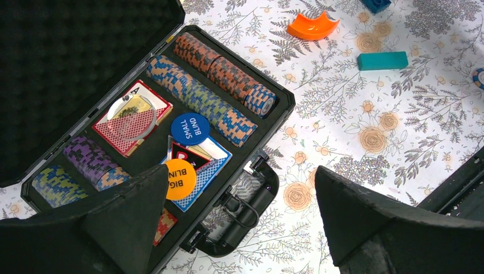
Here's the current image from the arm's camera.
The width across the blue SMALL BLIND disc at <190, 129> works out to 4.8 centimeters.
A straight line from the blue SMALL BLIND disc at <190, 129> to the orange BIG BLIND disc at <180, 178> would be 6.4 centimeters long.
